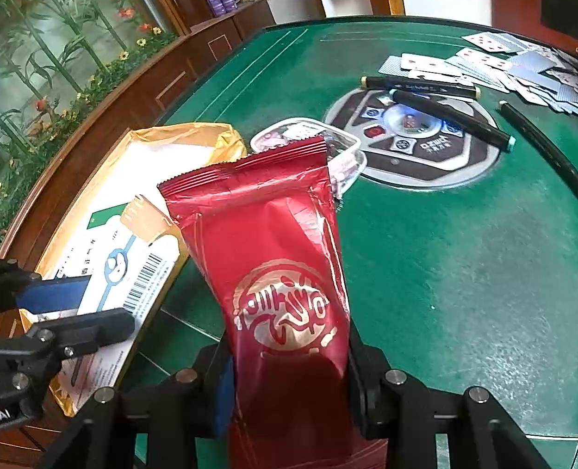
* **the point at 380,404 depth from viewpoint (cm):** 7
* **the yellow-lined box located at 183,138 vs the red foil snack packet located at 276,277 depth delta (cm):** 23
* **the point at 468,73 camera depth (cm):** 30
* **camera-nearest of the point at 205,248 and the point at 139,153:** point at 205,248
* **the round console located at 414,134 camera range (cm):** 26
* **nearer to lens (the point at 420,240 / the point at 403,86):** point at 420,240
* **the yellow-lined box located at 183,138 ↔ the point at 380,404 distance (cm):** 35
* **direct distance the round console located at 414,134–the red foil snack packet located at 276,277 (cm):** 23
